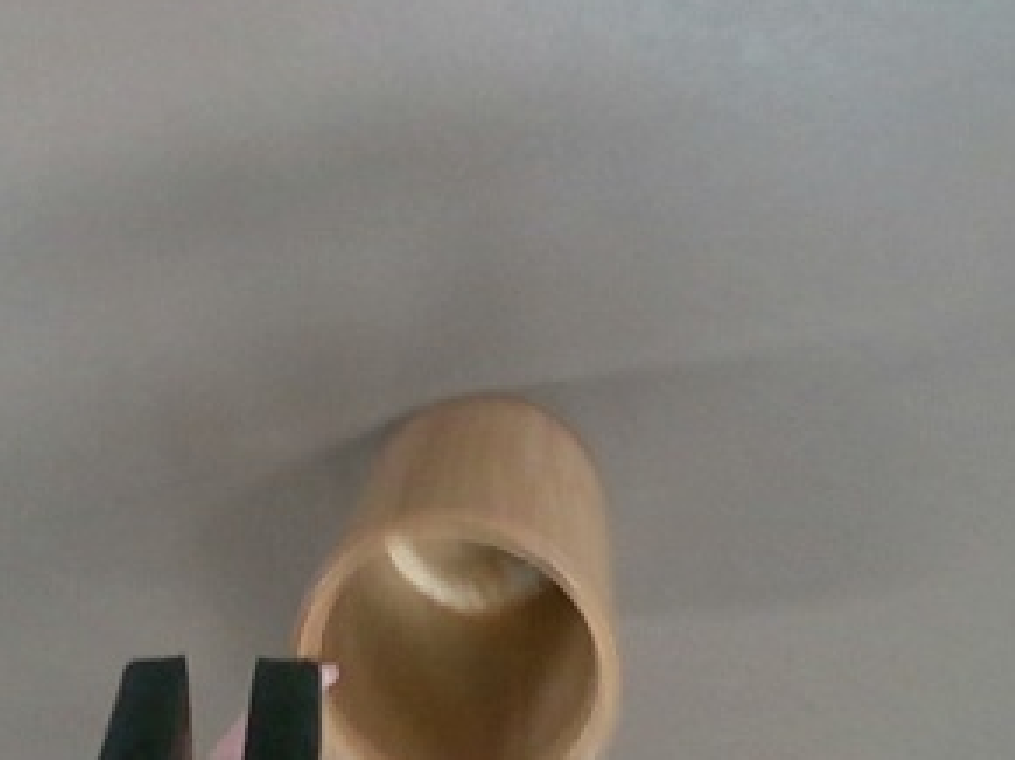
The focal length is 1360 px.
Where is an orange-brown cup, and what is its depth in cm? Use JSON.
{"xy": [460, 604], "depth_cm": 45.0}
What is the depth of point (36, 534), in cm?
49.1
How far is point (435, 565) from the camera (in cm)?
45.6
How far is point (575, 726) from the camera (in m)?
0.34
